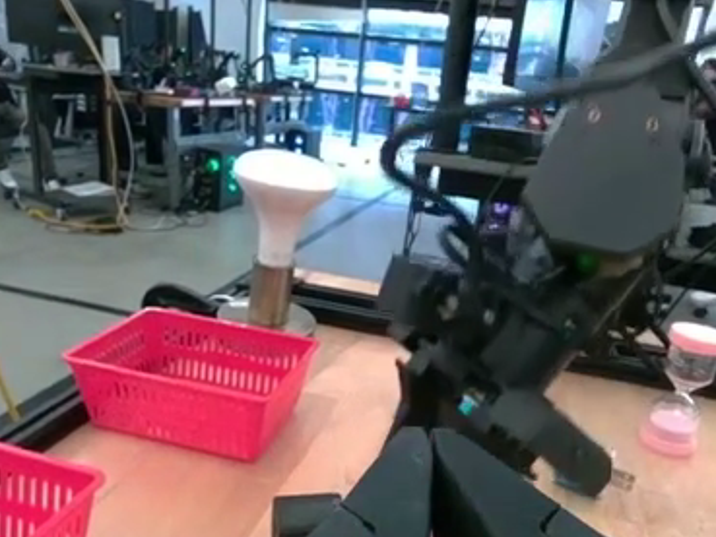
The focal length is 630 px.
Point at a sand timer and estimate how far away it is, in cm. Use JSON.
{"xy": [701, 344], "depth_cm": 46.3}
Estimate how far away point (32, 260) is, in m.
3.27
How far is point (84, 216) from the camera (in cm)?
389.0
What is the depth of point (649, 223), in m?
0.26
